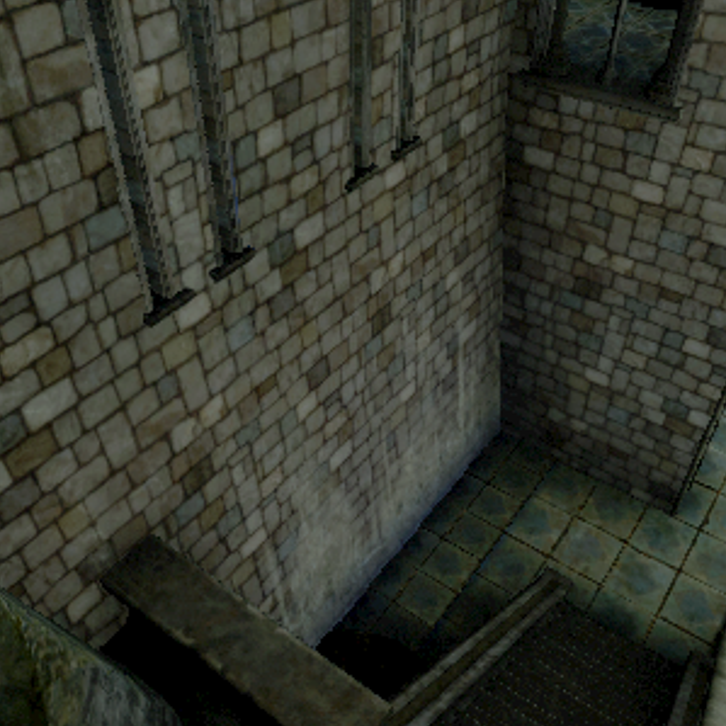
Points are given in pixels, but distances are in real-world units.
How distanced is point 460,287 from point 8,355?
7.86m

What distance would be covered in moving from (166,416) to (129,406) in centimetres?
53

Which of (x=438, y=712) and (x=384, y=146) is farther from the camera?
(x=384, y=146)

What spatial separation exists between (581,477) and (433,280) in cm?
583

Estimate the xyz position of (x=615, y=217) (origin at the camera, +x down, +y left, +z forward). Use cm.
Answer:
(-221, -383, 1197)

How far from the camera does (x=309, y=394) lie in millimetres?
10077

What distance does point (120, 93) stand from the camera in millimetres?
6220

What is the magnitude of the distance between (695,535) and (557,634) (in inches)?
156

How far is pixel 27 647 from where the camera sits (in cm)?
497

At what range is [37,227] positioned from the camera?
6.02 m

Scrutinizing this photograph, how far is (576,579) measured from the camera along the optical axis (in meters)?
13.5

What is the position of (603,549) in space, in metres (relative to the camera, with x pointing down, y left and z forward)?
(3.37, -4.29, 14.00)

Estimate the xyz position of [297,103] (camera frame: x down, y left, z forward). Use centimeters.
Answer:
(-266, 69, 800)

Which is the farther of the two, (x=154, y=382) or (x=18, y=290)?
(x=154, y=382)

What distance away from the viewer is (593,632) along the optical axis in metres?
12.5

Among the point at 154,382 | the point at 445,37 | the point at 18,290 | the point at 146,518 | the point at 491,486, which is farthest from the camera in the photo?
the point at 491,486

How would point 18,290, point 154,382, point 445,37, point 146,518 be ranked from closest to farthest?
point 18,290
point 154,382
point 146,518
point 445,37

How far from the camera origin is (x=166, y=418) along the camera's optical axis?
26.4 ft

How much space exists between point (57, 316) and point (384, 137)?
484cm

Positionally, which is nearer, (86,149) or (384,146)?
(86,149)

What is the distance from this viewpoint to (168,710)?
23.5 ft

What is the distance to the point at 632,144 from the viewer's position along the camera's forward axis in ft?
36.7

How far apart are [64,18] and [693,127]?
8301mm
